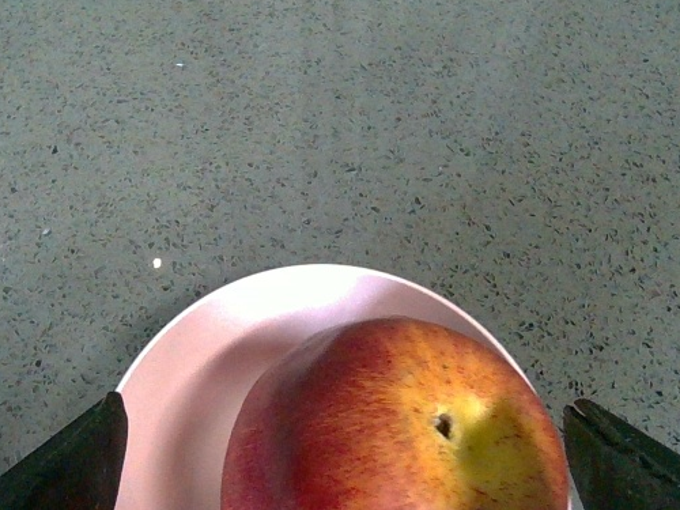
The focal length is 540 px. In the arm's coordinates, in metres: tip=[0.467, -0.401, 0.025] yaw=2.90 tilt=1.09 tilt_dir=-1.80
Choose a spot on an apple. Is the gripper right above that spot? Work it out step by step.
Apple: at (395, 476)
Spot straight below the gripper: (337, 416)
Offset right in the picture ≈ 0.010 m
Offset up in the picture ≈ -0.012 m
Picture right, in the arm's axes = (cos(yaw), sin(yaw)) = (cos(2.90), sin(2.90)) = (-0.971, 0.239)
Picture up, in the arm's axes = (-sin(yaw), cos(yaw)) = (-0.239, -0.971)
Move = offset right * picture right + offset up * picture up = 0.010 * (-0.971, 0.239) + (-0.012) * (-0.239, -0.971) = (-0.007, 0.014) m
New position = tip + move = (0.467, -0.401) + (-0.007, 0.014) = (0.460, -0.387) m
Distance to move = sqrt((-0.007)^2 + 0.014^2) = 0.016 m
Lined up (within 0.02 m)? 0.016 < 0.02, so yes
